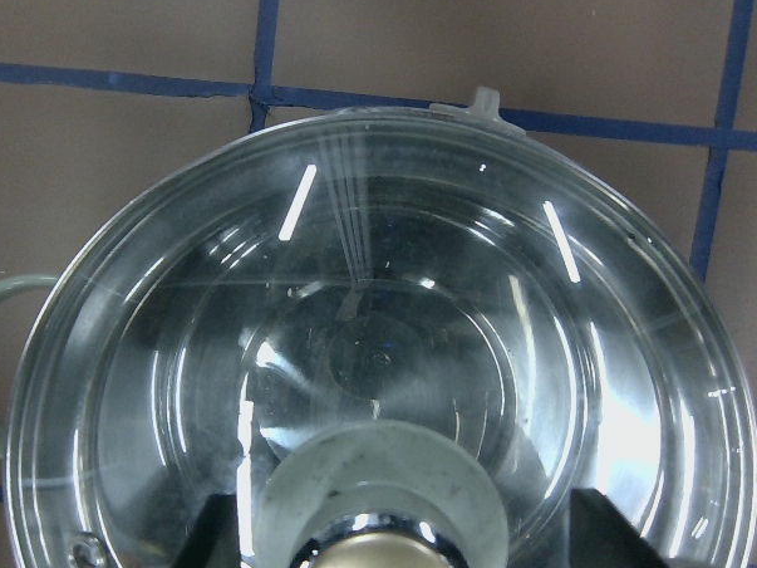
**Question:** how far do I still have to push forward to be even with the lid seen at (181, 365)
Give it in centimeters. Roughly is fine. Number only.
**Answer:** 7

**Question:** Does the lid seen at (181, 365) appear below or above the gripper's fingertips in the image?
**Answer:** above

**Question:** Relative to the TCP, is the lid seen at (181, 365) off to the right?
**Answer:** no

